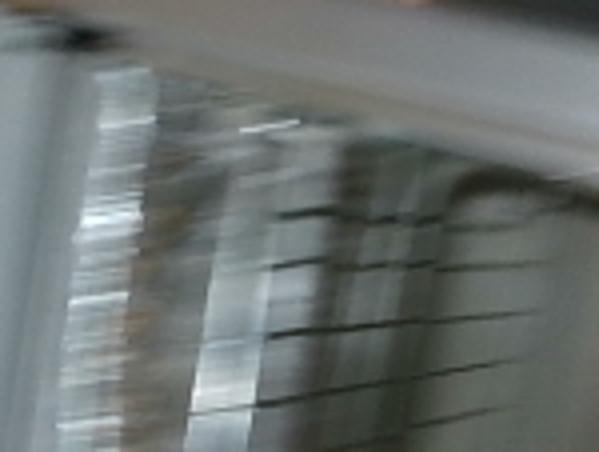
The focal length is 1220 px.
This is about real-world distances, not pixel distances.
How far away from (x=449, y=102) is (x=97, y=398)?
0.12m

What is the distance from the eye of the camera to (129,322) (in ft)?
1.12

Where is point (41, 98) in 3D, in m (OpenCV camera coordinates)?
(-0.062, -0.031, 0.296)

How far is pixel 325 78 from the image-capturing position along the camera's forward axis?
10.38 inches

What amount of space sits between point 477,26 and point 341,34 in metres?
0.03

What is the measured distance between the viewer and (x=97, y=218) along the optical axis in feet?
0.99

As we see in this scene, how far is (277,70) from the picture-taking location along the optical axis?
0.880 feet

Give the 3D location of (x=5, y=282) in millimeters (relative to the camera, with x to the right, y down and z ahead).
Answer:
(-73, 14, 299)

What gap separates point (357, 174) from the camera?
394 millimetres

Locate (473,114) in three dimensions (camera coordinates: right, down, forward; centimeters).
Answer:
(3.5, -2.3, 25.3)

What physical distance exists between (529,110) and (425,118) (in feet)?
0.07

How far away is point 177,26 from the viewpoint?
10.85 inches

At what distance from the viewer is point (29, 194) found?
299 millimetres

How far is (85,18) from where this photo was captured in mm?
285

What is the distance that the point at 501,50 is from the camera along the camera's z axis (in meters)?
0.25

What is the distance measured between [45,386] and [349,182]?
12.9 cm
